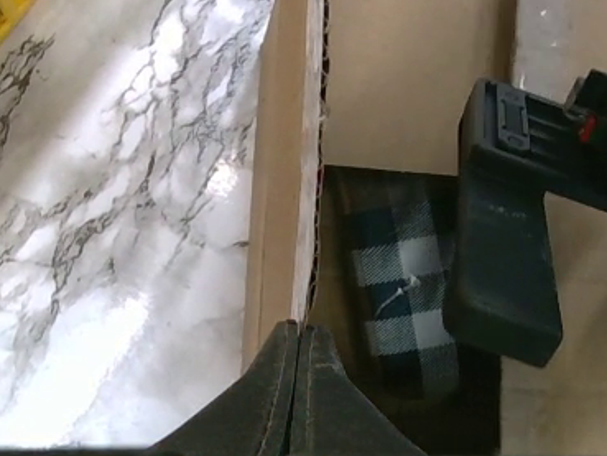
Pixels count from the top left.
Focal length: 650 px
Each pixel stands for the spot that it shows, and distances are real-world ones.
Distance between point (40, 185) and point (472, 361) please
Around 22.0 cm
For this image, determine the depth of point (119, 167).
Around 31.7 cm
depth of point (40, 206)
Around 30.9 cm
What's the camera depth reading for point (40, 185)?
Around 31.0 cm
